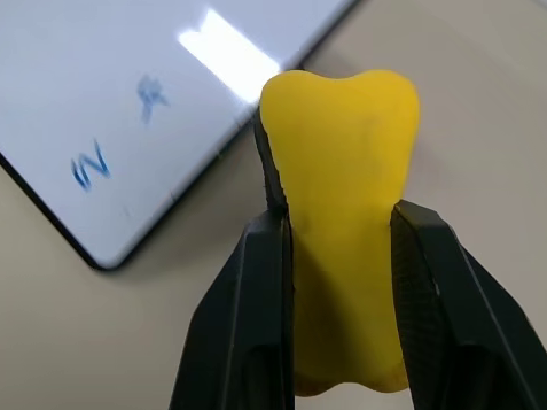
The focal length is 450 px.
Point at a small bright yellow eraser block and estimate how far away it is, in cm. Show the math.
Location: (341, 133)
Edge pixels: (339, 80), (343, 382)
Apparent size = √((343 - 339)² + (382 - 80)²) = 302 px
Physical size ≈ 6.6 cm
Distance from the camera = focal length · physical size / apparent size = 450 · 6.6 / 302 = 9.8 cm
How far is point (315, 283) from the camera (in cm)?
9.6
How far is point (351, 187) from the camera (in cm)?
9.8
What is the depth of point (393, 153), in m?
0.101
